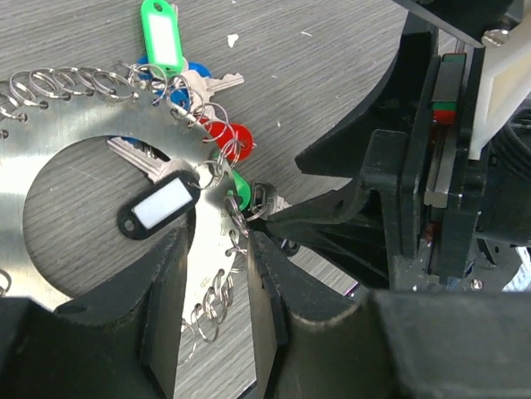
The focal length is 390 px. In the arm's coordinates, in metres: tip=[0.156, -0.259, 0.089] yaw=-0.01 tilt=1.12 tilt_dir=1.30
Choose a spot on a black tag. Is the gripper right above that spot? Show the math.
Black tag: pixel (158, 204)
Where the gripper would land: (154, 244)
Error right in the image ≈ -0.002 m
Error up in the image ≈ 0.020 m
Image right, in the arm's axes = (cos(yaw), sin(yaw)) = (cos(-0.01), sin(-0.01)) = (1.000, -0.010)
Image up, in the arm's axes = (-sin(yaw), cos(yaw)) = (0.010, 1.000)
Move = error right * image right + error up * image up = -0.002 * (1.000, -0.010) + 0.020 * (0.010, 1.000) = (-0.002, 0.020) m
New position = tip + move = (0.156, -0.259) + (-0.002, 0.020) = (0.154, -0.239) m
Distance to move = sqrt((-0.002)^2 + 0.020^2) = 0.02010 m
Lined up (within 0.02 m)? 0.02010 >= 0.02, so no
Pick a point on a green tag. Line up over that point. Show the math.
Green tag: pixel (162, 31)
Where the gripper would land: (154, 244)
Error right in the image ≈ -0.003 m
Error up in the image ≈ 0.119 m
Image right, in the arm's axes = (cos(yaw), sin(yaw)) = (cos(-0.01), sin(-0.01)) = (1.000, -0.010)
Image up, in the arm's axes = (-sin(yaw), cos(yaw)) = (0.010, 1.000)
Move = error right * image right + error up * image up = -0.003 * (1.000, -0.010) + 0.119 * (0.010, 1.000) = (-0.002, 0.119) m
New position = tip + move = (0.156, -0.259) + (-0.002, 0.119) = (0.154, -0.140) m
Distance to move = sqrt((-0.002)^2 + 0.119^2) = 0.119 m
Lined up before moving (within 0.02 m)? 0.119 >= 0.02, so no
